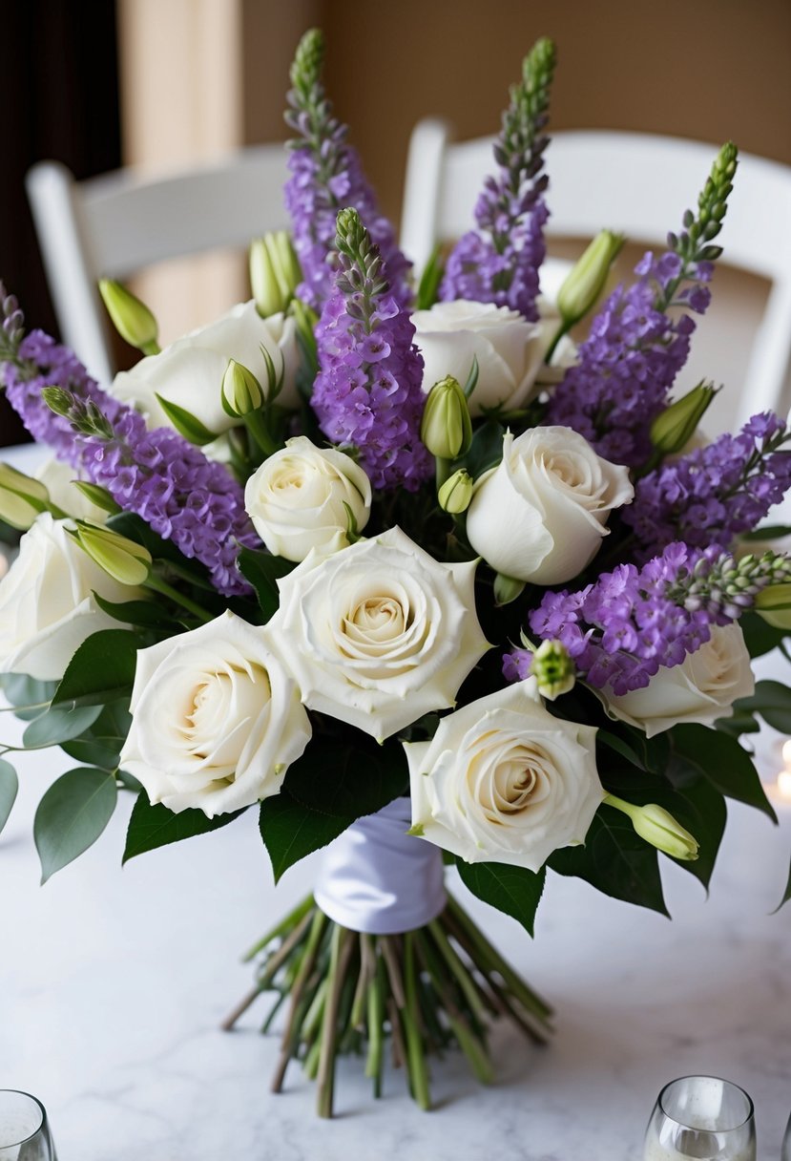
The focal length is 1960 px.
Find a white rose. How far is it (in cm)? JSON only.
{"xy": [378, 630], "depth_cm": 78.6}
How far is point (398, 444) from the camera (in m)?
0.835
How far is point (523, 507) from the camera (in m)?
0.808
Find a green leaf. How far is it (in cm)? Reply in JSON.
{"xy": [328, 796], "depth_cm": 82.5}
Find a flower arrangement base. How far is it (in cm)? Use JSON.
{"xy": [387, 998], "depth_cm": 97.7}
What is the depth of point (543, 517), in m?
0.808
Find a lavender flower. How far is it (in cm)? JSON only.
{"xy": [644, 336], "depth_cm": 89.1}
